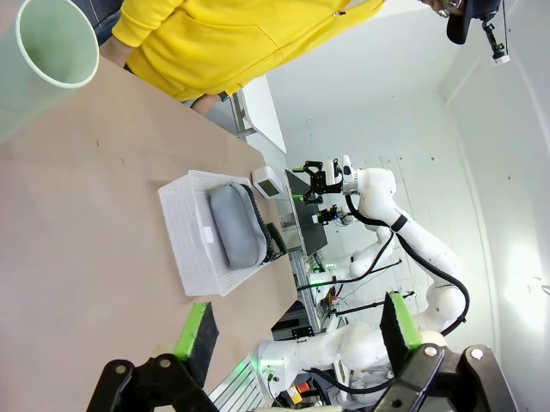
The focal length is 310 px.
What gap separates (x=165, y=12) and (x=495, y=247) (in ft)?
11.63

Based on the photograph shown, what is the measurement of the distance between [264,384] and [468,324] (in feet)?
10.33

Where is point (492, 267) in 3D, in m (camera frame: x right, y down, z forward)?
(2.446, 0.636, 2.859)

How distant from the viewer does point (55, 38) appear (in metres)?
0.19

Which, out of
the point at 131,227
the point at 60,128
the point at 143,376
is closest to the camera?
the point at 143,376

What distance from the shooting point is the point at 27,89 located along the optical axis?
150 millimetres

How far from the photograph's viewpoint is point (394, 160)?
3.38 meters

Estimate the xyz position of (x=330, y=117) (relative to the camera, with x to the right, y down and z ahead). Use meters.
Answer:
(0.669, -1.131, 3.604)

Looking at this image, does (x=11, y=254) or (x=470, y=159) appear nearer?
(x=11, y=254)

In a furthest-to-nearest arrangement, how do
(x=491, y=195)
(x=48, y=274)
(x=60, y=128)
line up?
(x=491, y=195), (x=60, y=128), (x=48, y=274)

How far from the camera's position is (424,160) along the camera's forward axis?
3.25 metres

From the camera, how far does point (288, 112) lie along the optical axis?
3.29m

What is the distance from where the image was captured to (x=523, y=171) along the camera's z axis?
207.6cm

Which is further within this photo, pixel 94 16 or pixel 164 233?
pixel 94 16

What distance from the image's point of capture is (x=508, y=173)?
7.612 feet

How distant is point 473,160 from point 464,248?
992mm

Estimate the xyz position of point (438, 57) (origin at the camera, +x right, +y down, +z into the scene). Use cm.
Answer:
(162.1, -152.3, 252.3)

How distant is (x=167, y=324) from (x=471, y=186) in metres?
3.56

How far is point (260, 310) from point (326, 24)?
2.406ft

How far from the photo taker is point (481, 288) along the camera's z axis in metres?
2.94

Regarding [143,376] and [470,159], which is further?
[470,159]

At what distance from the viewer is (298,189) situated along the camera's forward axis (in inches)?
92.22

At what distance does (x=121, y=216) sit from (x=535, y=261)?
3089 mm
